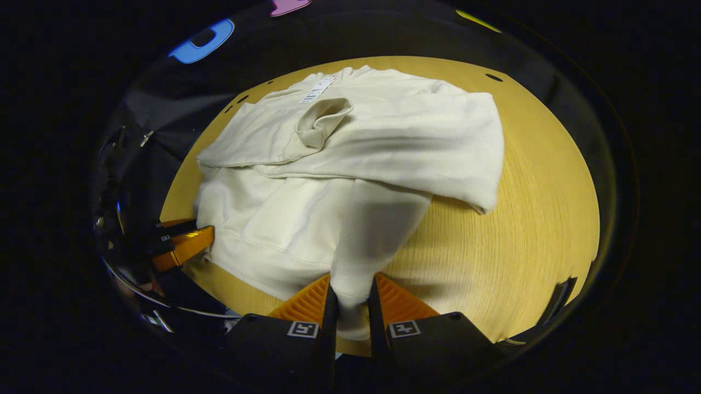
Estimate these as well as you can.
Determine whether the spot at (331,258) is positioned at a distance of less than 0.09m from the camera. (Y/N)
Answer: N
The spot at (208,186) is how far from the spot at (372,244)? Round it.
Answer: Looks like 29cm.
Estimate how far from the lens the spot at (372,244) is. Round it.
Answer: The spot at (372,244) sits about 13cm away.
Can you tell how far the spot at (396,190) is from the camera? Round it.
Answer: 15cm, roughly.
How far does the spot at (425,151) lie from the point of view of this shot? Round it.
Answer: Somewhere near 15cm.
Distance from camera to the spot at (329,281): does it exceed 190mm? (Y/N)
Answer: N
